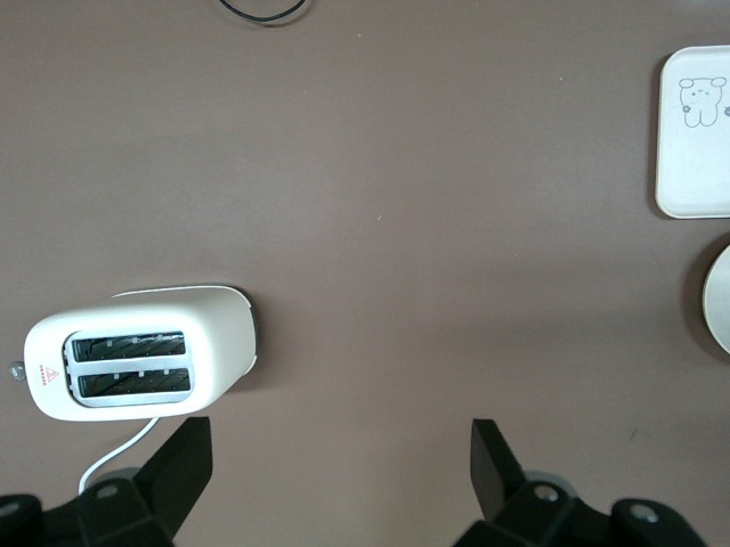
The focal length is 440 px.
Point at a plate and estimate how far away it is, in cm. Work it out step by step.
Pixel: (692, 145)
Edges: (692, 47), (692, 217)
Apparent span = 217 − 47 = 170 px
Actual span ≈ 22.3 cm
Depth = focal length × actual span / apparent span = 440 × 22.3 / 170 = 57.7 cm
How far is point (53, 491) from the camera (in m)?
0.669
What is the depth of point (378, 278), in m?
0.624
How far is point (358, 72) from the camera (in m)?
0.600
